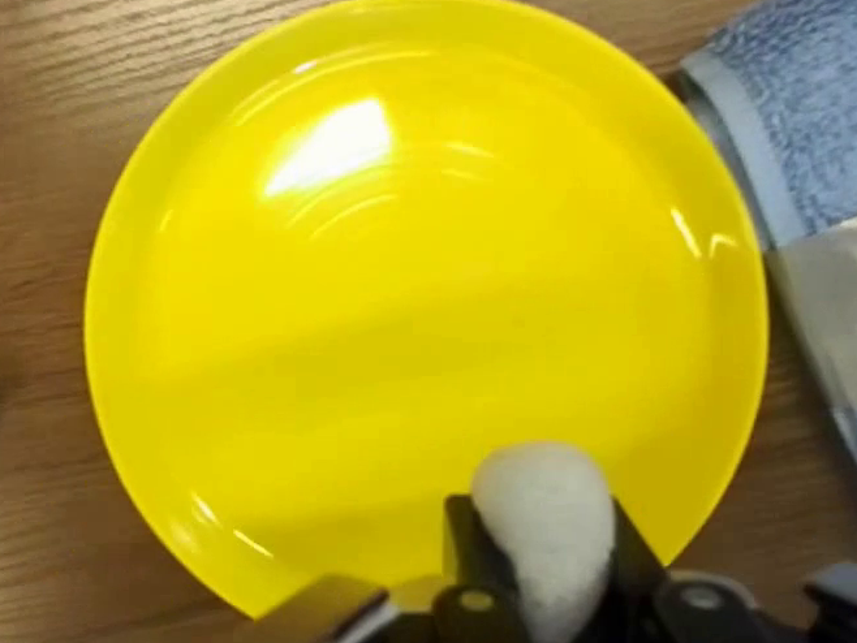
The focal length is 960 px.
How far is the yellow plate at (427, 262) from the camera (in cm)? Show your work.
Physical span ≈ 18.2 cm
Opposite edges: (85, 337), (755, 244)
Apparent span = √((755 - 85)² + (337 - 244)²) = 676 px
Distance = focal length × physical span / apparent span = 960 × 18.2 / 676 = 25.8 cm
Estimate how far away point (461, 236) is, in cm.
26.8
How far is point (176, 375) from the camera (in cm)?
28.1
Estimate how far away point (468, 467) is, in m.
0.283
